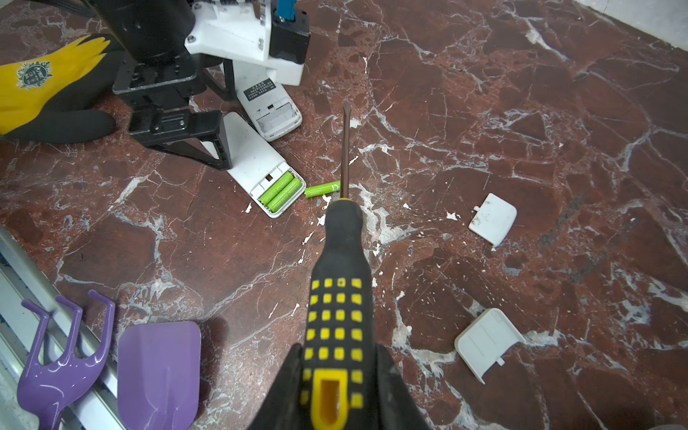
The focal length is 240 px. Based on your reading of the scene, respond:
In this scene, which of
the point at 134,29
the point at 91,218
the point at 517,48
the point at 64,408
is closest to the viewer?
the point at 134,29

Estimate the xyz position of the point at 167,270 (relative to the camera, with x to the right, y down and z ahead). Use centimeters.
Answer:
(-17.4, 5.2, 25.1)

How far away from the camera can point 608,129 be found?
0.30 m

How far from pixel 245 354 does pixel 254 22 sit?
0.27 m

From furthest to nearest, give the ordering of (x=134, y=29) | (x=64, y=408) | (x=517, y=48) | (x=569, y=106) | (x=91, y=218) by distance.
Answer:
(x=517, y=48), (x=569, y=106), (x=91, y=218), (x=64, y=408), (x=134, y=29)

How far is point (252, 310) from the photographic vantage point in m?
0.24

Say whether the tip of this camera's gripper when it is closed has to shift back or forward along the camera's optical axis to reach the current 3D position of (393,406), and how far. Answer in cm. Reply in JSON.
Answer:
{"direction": "back", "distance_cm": 3.8}

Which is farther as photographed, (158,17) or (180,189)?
(180,189)

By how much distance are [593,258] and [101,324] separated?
19.75 inches

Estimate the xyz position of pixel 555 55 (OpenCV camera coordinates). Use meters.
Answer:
(0.302, -0.208, 0.333)

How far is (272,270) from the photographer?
0.25 m

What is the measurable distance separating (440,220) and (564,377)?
0.17 meters

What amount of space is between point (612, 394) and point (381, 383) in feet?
0.99

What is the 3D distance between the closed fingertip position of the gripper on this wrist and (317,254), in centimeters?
16.2

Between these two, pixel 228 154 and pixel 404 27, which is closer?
pixel 228 154

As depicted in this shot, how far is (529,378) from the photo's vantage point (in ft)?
0.72

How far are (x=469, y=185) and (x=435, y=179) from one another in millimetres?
39

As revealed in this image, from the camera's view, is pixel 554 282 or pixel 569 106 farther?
pixel 569 106

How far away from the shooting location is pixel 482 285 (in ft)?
0.80

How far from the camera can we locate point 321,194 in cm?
27.0

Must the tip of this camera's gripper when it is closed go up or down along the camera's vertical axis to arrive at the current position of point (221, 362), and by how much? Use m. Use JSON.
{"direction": "down", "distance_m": 0.076}

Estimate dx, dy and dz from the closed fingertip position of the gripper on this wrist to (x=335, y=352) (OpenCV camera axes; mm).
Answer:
(1, -15, -26)

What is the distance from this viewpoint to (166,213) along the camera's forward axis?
0.27 metres

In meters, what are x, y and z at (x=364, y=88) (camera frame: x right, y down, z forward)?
(0.039, -0.158, 0.319)

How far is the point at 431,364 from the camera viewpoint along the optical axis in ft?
0.74

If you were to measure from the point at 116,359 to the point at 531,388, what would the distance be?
0.38 m

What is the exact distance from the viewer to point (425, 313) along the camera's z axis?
238 millimetres
